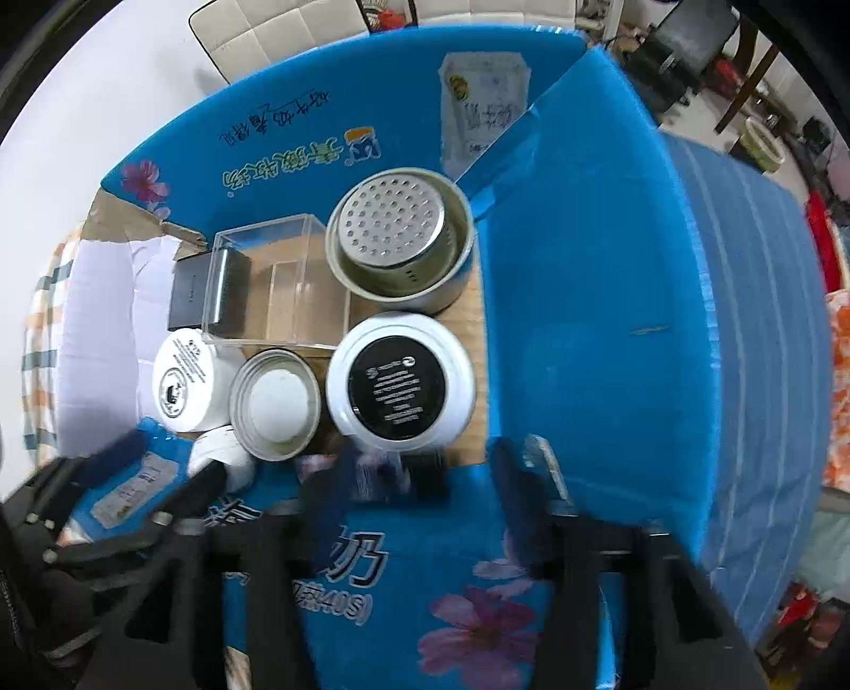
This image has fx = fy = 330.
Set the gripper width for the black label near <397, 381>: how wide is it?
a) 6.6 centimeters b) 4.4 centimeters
b) 4.4 centimeters
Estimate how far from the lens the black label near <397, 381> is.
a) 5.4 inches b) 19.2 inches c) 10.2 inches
a) 5.4 inches
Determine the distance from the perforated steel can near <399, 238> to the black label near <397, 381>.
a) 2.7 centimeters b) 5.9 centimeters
b) 5.9 centimeters
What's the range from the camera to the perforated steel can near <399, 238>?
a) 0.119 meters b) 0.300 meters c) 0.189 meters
a) 0.119 meters
